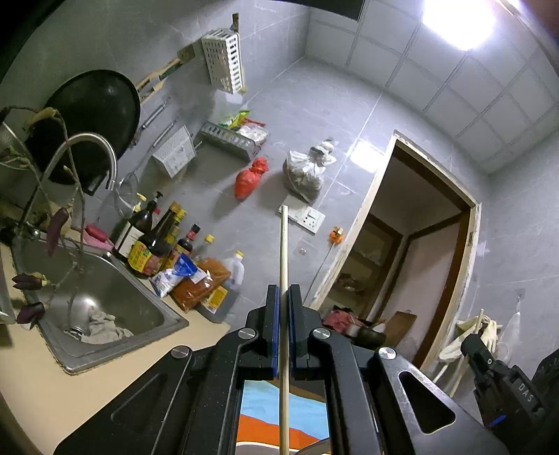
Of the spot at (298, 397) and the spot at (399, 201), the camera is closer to the spot at (298, 397).
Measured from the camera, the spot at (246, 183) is 773 millimetres away.
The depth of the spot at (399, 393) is 44 millimetres.
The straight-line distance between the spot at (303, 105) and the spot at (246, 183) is 574 millimetres.
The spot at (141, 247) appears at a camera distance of 551 millimetres.
